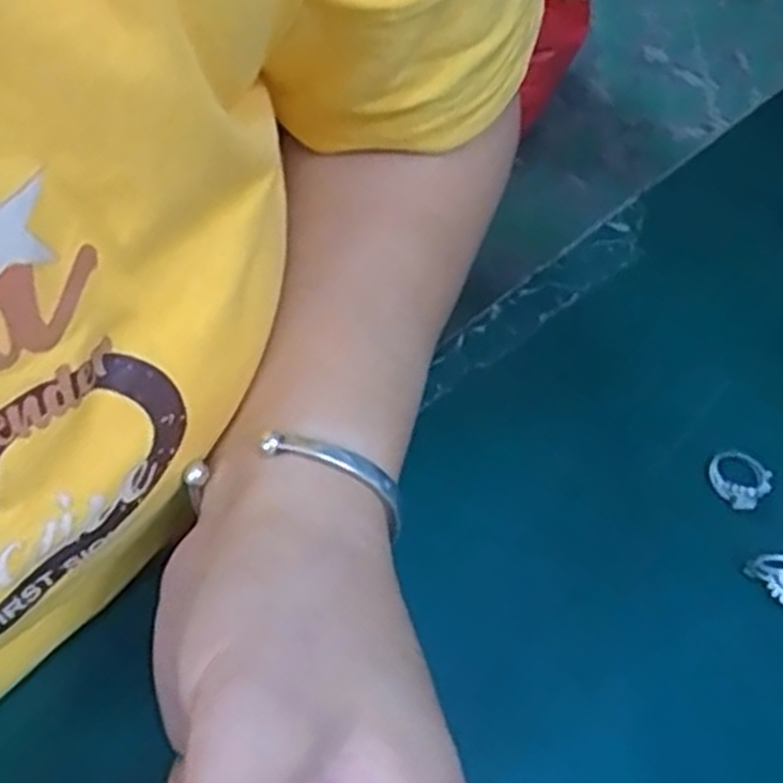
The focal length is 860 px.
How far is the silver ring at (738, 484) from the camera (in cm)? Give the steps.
Edges: (709, 459), (759, 502)
True size ≈ 2.4 cm
Size in pixels = √((759 − 709)² + (502 − 459)²) = 66 px
Distance = focal length × true size / size in pixels = 860 × 2.4 / 66 = 31.3 cm
